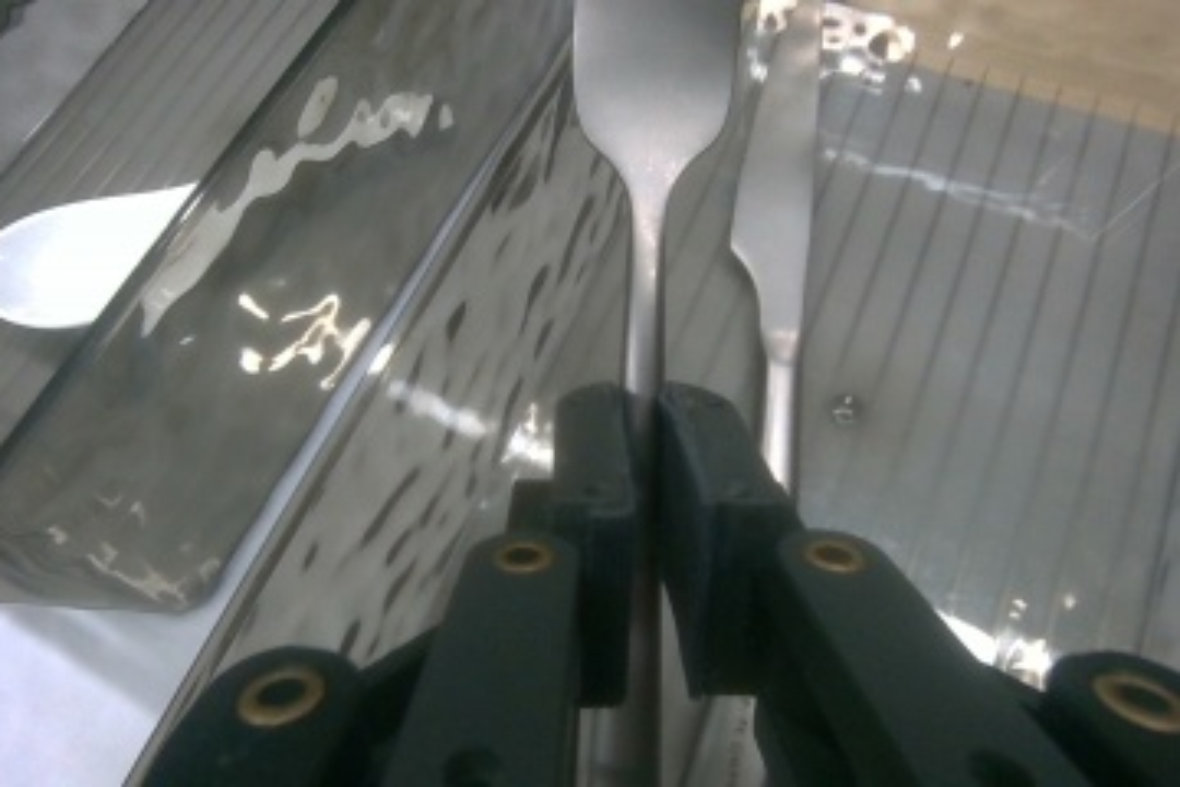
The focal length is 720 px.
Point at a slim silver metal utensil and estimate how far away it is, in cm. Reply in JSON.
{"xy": [771, 221], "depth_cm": 19.6}
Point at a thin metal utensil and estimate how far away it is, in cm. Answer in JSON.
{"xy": [650, 44], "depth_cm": 9.1}
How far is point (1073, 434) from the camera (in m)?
0.171
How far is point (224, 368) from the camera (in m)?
0.151
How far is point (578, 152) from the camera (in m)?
0.154
